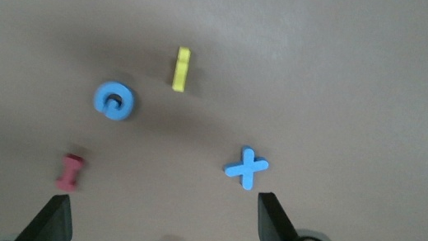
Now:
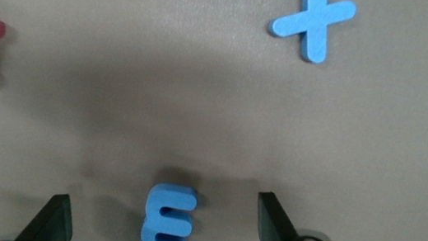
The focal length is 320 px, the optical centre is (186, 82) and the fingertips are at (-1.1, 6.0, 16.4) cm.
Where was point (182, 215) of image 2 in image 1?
out of view
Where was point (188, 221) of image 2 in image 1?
out of view
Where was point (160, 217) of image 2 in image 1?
out of view
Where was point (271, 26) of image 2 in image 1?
[224, 170]
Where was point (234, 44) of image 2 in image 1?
[204, 176]
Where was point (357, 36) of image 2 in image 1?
[269, 176]
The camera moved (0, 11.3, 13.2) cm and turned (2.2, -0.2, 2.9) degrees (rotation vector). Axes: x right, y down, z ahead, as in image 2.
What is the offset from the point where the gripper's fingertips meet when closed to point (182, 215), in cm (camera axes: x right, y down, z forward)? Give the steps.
Same point in image 1: out of view, so can't triangulate
Depth by eye ≈ 15.5 cm
Right of the camera = (x - centre x) * depth / focal length = (182 - 186) * 15.5 / 320 = -0.2 cm
Down from the camera = (y - centre y) * depth / focal length = (215 - 82) * 15.5 / 320 = 6.4 cm
Offset = (right, down, depth) - fingertips = (-0.2, 6.4, 15.5) - (-1.1, 6.0, 16.4) = (0.9, 0.4, -0.9) cm
Between the fingers? yes
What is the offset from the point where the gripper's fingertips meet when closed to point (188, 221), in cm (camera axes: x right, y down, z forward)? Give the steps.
Same point in image 1: out of view, so can't triangulate
Depth by eye ≈ 15.1 cm
Right of the camera = (x - centre x) * depth / focal length = (188 - 186) * 15.1 / 320 = 0.1 cm
Down from the camera = (y - centre y) * depth / focal length = (221 - 82) * 15.1 / 320 = 6.6 cm
Offset = (right, down, depth) - fingertips = (0.1, 6.6, 15.1) - (-1.1, 6.0, 16.4) = (1.2, 0.6, -1.3) cm
Between the fingers? yes
